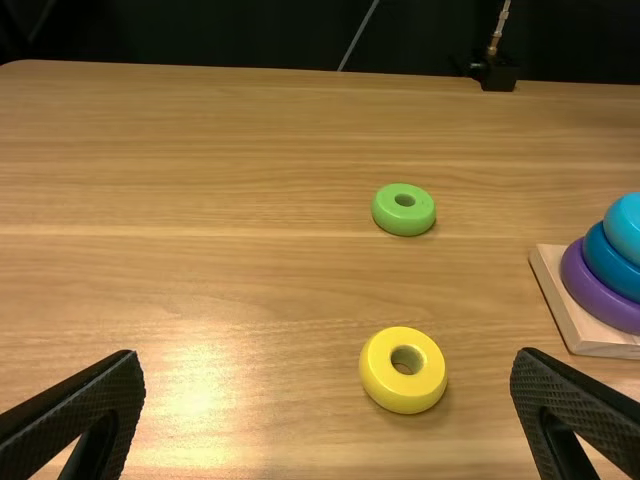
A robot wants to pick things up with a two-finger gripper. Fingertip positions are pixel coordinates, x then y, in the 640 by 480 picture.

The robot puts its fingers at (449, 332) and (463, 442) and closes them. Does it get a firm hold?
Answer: No

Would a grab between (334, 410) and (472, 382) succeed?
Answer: Yes

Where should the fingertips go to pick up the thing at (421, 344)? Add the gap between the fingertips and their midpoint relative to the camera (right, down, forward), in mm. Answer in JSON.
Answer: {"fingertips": [[343, 350], [459, 404]], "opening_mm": 70, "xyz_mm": [43, 78, 221]}

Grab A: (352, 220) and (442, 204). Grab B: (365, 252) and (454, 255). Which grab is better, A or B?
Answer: A

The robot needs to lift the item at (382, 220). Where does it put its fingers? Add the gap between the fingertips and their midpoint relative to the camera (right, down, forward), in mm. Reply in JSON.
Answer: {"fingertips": [[359, 206], [446, 226]], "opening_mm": 73, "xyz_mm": [66, -18, 327]}

